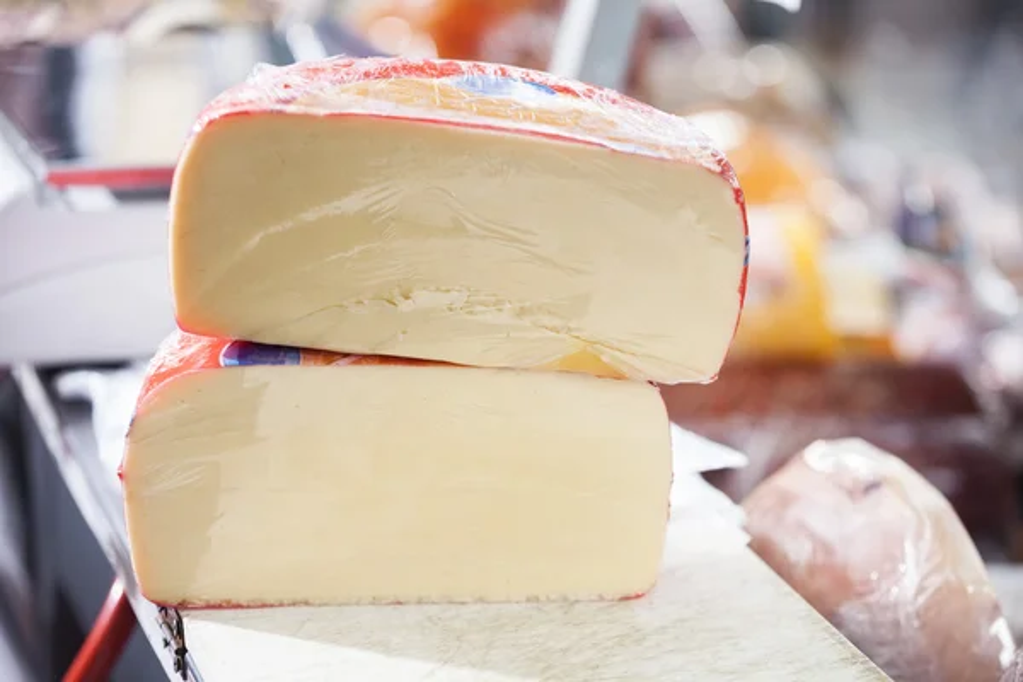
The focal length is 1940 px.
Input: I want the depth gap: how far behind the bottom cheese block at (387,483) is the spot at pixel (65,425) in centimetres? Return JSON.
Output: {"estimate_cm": 23}
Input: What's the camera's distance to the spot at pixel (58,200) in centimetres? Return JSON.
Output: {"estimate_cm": 120}
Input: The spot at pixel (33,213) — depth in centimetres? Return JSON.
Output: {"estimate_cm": 119}
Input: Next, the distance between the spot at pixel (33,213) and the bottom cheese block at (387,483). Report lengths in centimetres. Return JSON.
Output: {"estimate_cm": 38}
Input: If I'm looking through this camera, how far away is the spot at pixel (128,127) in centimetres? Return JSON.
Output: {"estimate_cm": 129}
